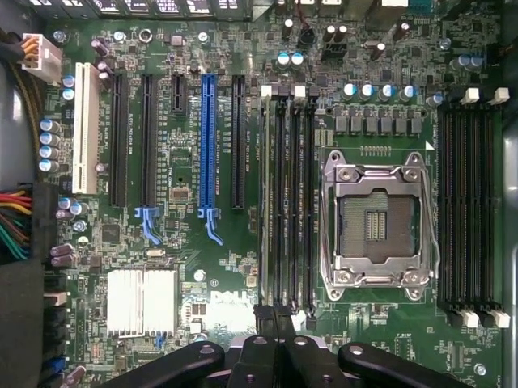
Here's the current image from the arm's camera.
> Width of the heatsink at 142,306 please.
44 millimetres.
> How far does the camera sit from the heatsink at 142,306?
209 millimetres.
